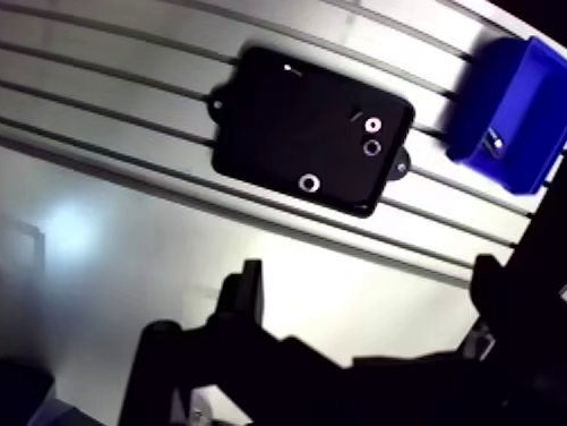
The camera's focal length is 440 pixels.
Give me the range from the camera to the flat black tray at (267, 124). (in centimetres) 48.3
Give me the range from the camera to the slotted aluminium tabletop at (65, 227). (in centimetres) 53.8
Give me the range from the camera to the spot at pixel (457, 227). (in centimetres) 54.2
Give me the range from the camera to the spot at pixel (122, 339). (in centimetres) 61.9
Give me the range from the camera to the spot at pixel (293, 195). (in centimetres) 50.5
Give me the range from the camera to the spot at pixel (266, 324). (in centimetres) 59.7
